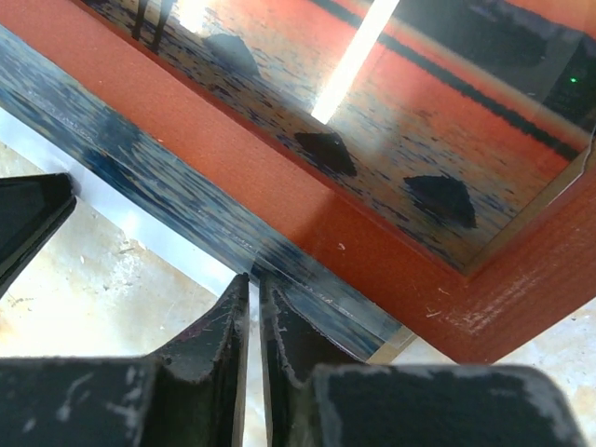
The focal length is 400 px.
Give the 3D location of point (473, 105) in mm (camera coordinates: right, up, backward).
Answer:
(44, 30, -105)

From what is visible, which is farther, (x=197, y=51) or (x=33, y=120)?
(x=33, y=120)

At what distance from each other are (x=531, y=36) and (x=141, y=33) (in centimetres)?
11.0

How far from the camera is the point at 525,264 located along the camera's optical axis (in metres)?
0.10

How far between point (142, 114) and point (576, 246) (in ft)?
0.38

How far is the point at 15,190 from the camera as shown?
0.15 m

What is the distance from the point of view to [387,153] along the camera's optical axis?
0.12 meters

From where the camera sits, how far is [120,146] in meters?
0.15

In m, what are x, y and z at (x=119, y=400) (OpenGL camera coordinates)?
(-0.014, -0.014, -0.030)

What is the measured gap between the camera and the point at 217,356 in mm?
74

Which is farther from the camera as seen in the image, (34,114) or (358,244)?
(34,114)

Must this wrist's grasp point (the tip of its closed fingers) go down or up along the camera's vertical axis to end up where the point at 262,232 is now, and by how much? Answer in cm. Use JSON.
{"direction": "up", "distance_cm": 1.8}

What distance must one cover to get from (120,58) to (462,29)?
90 mm

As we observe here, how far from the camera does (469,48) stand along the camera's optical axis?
100 mm

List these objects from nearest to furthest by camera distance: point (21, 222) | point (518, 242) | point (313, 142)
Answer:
point (518, 242) < point (313, 142) < point (21, 222)

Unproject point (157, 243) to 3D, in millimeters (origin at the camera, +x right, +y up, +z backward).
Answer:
(-60, -9, -167)

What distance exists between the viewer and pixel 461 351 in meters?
0.11

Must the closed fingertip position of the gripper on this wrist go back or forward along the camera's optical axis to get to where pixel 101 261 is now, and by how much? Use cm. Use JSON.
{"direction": "forward", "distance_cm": 3.8}

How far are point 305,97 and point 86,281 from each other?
151 mm

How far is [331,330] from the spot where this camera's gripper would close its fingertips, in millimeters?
34

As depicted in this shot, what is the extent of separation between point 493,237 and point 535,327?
0.083 feet

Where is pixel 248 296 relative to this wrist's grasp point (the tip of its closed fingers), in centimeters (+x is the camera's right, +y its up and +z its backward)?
(0.2, 0.1, 3.3)

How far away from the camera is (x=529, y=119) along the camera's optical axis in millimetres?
103

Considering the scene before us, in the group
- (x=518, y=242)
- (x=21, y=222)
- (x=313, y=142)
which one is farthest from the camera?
(x=21, y=222)

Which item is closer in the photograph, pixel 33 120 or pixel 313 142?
pixel 313 142

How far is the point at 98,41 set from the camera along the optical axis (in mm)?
110

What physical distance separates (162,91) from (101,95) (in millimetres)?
22
